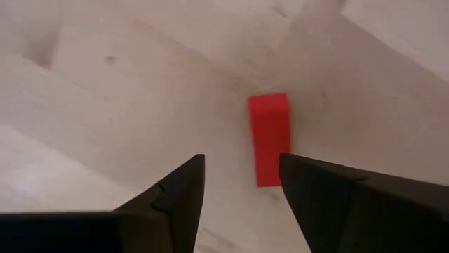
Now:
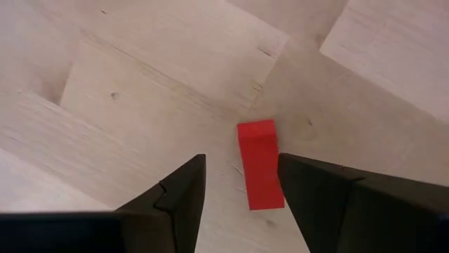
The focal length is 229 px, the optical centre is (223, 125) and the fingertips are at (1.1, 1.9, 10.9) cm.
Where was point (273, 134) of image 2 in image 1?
[285, 110]
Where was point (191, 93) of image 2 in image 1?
[196, 59]
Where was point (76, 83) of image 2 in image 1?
[68, 46]
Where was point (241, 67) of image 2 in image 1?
[252, 31]
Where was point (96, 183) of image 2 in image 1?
[93, 154]
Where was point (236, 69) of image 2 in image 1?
[246, 33]
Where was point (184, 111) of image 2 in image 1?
[188, 78]
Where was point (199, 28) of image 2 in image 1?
out of view
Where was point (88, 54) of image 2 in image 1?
[80, 12]
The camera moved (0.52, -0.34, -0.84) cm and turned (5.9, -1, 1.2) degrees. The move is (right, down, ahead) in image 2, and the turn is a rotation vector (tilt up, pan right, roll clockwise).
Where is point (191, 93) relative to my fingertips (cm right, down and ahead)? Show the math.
Same point in image 1: (196, 59)
Lens distortion: small
Corrected for the turn = (196, 59) rotated by (-5.9, 1, -1.2) degrees = (200, 85)
Disparity in x = 200 - 191 = 9 px, too small to triangulate
Depth by eye: about 12.4 cm
Right of the camera = (x - centre x) * depth / focal length = (191 - 223) * 12.4 / 229 = -1.7 cm
Down from the camera = (y - centre y) * depth / focal length = (93 - 125) * 12.4 / 229 = -1.7 cm
From the fingertips = (right, down, depth) - fingertips = (-1.7, -1.7, 12.4) - (1.1, 1.9, 10.9) = (-2.8, -3.6, 1.5) cm
Between the fingers? no
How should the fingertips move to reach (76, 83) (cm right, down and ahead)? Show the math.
Same point in image 1: (68, 46)
Lens distortion: small
Corrected for the turn = (68, 46) rotated by (-5.9, 1, -1.2) degrees = (77, 75)
Disparity in y = 75 - 83 = -8 px, too small to triangulate
Depth by eye: about 13.0 cm
Right of the camera: about -8.5 cm
Down from the camera: about -2.4 cm
From the fingertips = (right, down, depth) - fingertips = (-8.5, -2.4, 13.0) - (1.1, 1.9, 10.9) = (-9.6, -4.3, 2.1) cm
Between the fingers? no
